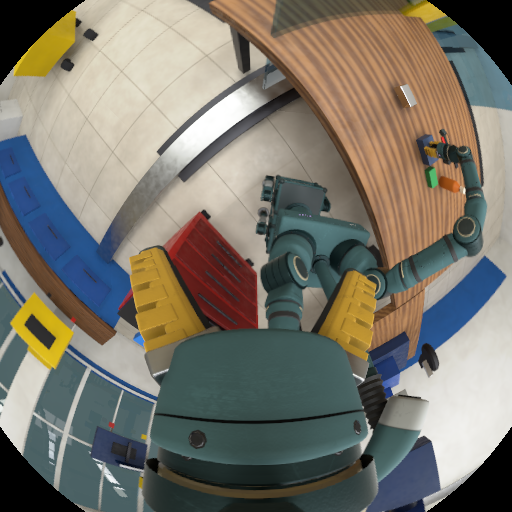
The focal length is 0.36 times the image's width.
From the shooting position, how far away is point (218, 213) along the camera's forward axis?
5.177 feet

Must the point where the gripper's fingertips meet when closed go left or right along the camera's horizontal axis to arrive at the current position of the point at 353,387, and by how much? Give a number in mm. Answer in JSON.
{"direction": "right", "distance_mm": 27}

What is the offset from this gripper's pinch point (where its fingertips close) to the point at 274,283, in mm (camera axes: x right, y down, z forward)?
(48, 59, 364)

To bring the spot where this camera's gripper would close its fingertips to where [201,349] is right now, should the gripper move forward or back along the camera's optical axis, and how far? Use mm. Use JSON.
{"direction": "back", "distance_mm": 76}

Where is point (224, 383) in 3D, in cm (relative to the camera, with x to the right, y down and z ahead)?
(-0.7, 2.7, 3.2)

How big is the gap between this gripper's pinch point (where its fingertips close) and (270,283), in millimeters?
377

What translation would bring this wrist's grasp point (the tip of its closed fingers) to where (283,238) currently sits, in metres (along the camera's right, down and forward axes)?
(0.090, -0.071, 0.486)

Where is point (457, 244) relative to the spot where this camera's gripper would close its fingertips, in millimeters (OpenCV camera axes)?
(542, -44, 166)

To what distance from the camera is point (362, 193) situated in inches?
27.71

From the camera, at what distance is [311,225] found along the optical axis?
2.037 ft

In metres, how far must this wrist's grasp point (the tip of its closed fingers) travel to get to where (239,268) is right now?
1.359

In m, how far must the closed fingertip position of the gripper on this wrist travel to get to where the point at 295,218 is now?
0.533

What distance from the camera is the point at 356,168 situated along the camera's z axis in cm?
61.1

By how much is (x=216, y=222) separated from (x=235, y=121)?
881mm

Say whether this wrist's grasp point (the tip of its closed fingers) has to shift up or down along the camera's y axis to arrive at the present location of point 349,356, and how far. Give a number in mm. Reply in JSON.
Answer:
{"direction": "down", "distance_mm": 23}

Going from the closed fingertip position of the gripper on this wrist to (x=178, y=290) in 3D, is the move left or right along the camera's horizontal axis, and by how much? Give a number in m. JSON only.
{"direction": "left", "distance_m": 0.034}

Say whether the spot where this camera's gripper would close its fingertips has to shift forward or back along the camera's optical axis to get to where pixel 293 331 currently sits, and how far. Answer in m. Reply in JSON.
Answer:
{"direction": "back", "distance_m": 0.073}

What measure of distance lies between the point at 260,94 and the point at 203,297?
1.385m

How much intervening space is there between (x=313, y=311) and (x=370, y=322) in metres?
2.426

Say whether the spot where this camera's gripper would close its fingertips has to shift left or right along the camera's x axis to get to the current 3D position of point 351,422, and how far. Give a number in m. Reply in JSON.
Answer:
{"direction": "right", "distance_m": 0.021}
